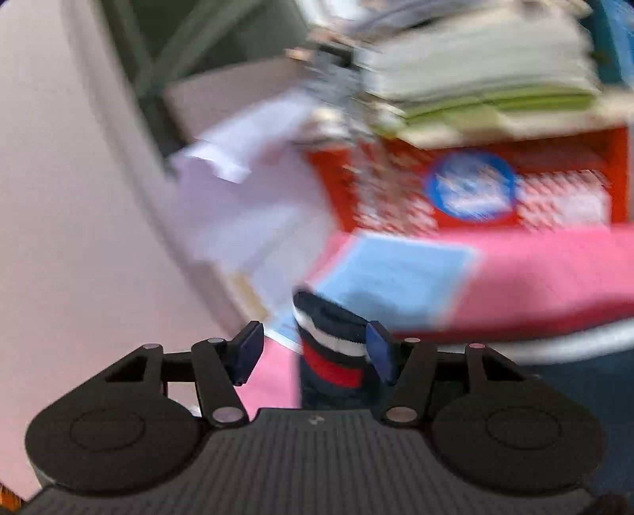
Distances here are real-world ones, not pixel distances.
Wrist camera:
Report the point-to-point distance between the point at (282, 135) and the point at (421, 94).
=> 13 centimeters
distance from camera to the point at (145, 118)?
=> 23 centimeters
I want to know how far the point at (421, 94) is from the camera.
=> 21 centimeters
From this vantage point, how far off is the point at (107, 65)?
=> 18 centimeters
